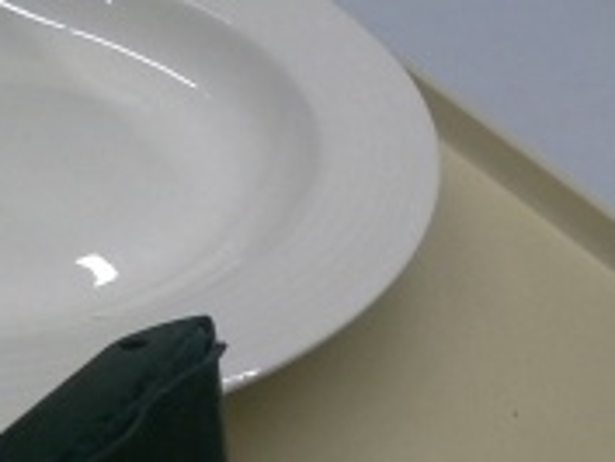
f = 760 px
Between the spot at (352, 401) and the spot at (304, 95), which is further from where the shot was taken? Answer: When the spot at (304, 95) and the spot at (352, 401) are compared by camera distance, the farther is the spot at (304, 95).
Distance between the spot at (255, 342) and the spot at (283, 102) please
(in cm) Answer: The real-world distance between the spot at (255, 342) and the spot at (283, 102) is approximately 9.9 cm.
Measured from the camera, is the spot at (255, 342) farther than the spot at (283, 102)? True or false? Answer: false
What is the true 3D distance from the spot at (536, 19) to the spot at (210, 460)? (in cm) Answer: Straight-line distance, the spot at (536, 19) to the spot at (210, 460): 34.1 cm.
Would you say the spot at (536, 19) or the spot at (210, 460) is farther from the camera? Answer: From the camera's viewpoint, the farther of the spot at (536, 19) and the spot at (210, 460) is the spot at (536, 19).
